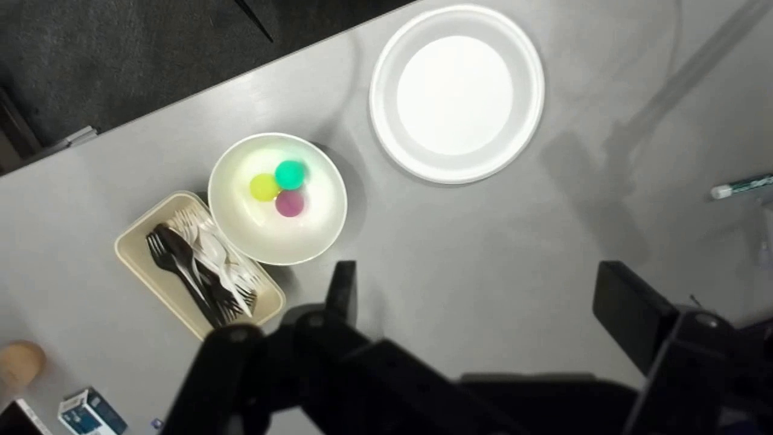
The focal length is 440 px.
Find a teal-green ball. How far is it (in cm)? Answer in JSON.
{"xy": [290, 176], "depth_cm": 58.5}
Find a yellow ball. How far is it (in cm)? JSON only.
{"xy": [264, 186], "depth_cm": 59.5}
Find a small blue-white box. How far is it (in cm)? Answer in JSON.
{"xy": [91, 412], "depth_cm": 71.5}
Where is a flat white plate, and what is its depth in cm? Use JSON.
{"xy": [456, 90], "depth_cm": 58.3}
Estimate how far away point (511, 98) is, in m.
0.584
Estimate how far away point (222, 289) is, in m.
0.666
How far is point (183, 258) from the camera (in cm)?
65.2
